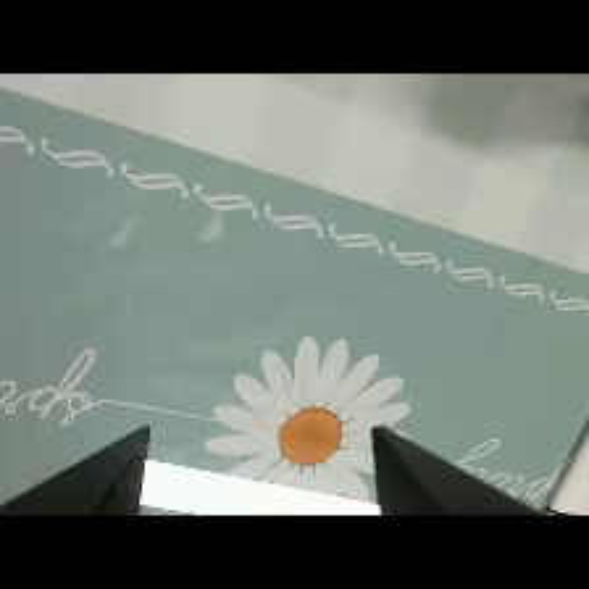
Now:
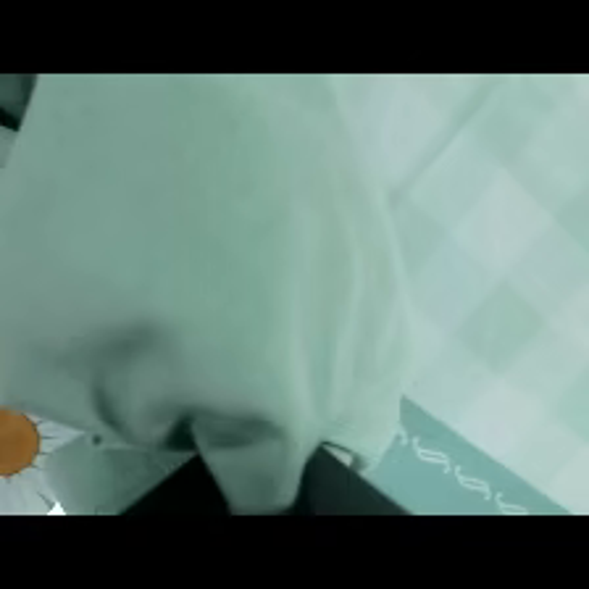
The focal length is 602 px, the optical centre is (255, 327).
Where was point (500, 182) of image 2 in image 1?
out of view
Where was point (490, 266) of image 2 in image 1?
out of view
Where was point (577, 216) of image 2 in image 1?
out of view
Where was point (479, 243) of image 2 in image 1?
out of view
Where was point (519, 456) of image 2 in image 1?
[281, 159]
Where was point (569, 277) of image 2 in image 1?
out of view
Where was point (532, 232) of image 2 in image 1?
out of view
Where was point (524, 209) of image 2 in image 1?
out of view
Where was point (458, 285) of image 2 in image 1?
out of view
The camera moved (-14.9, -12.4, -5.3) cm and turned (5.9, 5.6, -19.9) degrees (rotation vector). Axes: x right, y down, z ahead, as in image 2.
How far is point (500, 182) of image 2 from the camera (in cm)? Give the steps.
Same point in image 1: out of view, so can't triangulate
Depth ≈ 30.0 cm
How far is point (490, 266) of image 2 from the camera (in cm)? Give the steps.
Same point in image 1: out of view, so can't triangulate
Depth ≈ 31.3 cm
